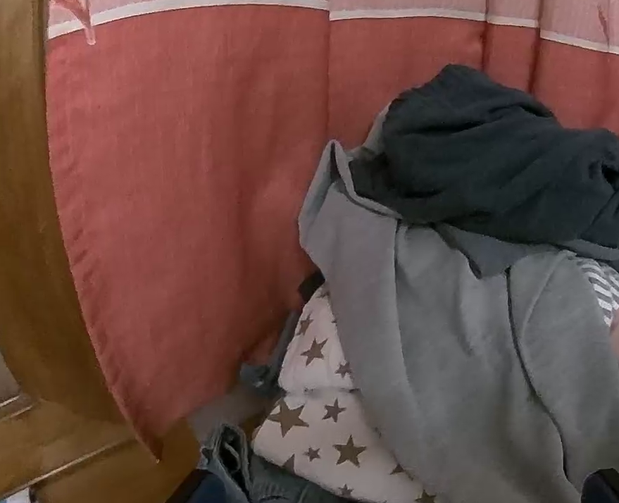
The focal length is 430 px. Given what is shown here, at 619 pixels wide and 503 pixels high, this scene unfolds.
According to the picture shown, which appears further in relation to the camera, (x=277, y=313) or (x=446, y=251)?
(x=277, y=313)

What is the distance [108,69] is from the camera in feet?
0.670

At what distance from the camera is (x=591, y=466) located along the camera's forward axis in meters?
0.194

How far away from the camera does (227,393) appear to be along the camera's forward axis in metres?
0.385

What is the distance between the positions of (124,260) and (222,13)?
0.525ft

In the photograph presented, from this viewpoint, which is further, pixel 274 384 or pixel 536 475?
pixel 274 384

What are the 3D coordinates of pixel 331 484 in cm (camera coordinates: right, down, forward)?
(0.9, 14.0, 23.8)

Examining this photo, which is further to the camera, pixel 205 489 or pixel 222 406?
pixel 222 406

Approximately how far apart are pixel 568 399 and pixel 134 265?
284 millimetres

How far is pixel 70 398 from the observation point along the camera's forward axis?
281mm

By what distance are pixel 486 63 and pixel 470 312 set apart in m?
0.244

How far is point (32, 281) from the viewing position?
0.770 feet

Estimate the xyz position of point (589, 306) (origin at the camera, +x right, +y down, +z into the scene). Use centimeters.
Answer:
(17.8, 2.9, 23.6)

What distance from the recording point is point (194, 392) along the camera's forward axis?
354 mm

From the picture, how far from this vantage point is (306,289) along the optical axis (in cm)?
37.8

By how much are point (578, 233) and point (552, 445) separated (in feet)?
0.483

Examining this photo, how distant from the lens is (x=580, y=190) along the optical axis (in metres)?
0.256

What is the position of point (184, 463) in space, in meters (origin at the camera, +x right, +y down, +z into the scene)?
(-0.112, 0.168, 0.323)

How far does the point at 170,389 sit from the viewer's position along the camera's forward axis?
33.2cm

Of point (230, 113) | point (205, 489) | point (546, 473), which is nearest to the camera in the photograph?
point (205, 489)

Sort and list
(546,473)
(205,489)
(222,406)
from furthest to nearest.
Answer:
(222,406), (546,473), (205,489)

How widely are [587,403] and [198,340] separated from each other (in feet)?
0.934

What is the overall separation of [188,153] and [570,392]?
0.908 ft
